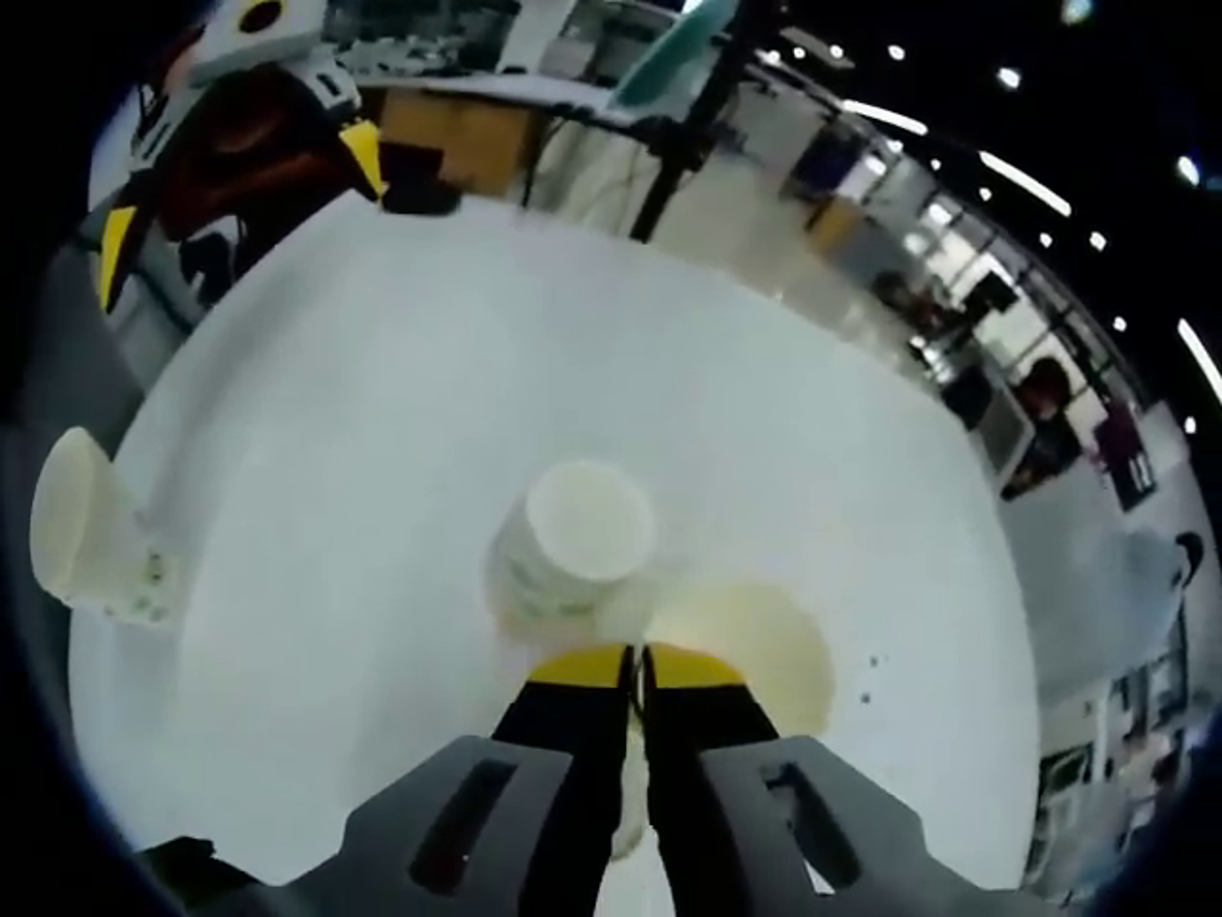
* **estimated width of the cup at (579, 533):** 1.8 inches
